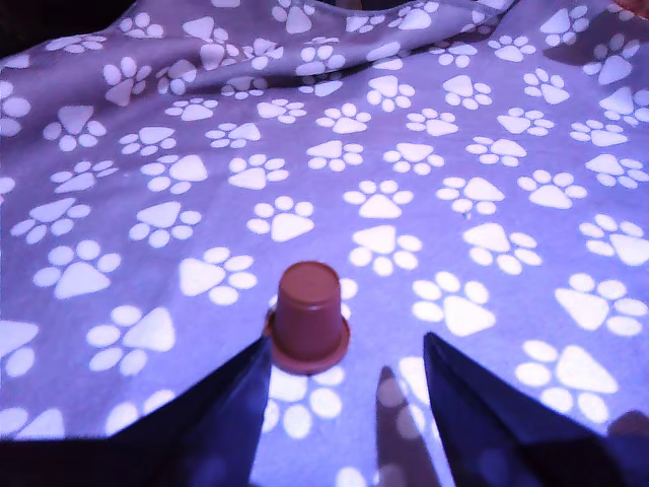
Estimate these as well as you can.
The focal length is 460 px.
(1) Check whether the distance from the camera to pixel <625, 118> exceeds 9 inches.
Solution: yes
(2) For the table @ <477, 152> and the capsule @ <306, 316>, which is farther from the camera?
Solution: table
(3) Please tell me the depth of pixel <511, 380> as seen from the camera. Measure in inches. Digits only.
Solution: 6.2
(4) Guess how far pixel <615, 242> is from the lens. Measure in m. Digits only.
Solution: 0.207
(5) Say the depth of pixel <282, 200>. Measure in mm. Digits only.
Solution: 228
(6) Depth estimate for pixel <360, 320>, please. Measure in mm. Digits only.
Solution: 174
